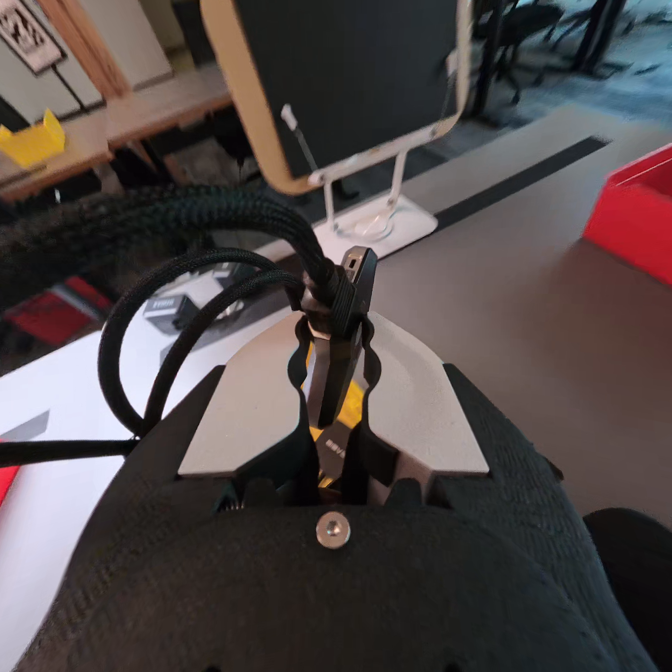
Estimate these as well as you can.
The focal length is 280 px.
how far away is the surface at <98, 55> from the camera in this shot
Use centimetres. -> 166.2
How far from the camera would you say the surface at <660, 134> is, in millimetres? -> 592
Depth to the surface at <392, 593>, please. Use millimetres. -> 42
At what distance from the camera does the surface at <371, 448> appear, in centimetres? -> 7.1
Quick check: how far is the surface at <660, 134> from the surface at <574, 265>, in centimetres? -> 45.7
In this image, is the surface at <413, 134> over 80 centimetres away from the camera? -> nope
